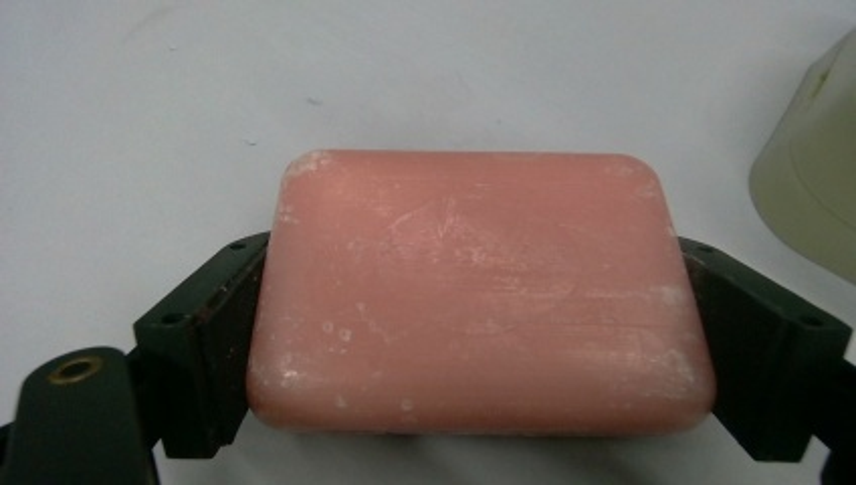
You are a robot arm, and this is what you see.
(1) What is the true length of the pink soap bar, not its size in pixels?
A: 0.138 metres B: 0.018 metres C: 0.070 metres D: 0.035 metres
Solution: C
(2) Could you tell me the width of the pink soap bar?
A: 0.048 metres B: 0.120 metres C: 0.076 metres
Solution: A
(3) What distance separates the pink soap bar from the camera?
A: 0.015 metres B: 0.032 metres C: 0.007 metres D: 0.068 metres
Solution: D
